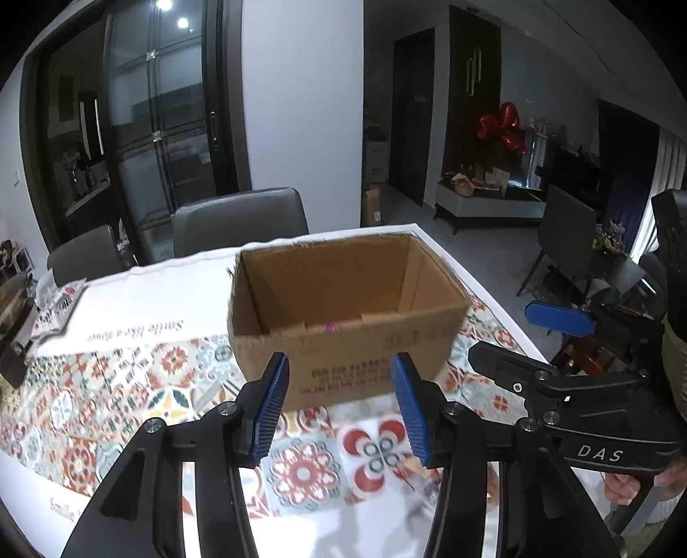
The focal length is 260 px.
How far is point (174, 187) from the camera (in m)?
1.191
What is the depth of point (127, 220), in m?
1.160
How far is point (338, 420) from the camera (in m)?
0.298
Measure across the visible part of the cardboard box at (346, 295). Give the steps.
Real size ≈ 19.8 cm
Opposite edges: (339, 240), (359, 398)
Size in the image = √((359 - 339)² + (398 - 240)²) = 159 px
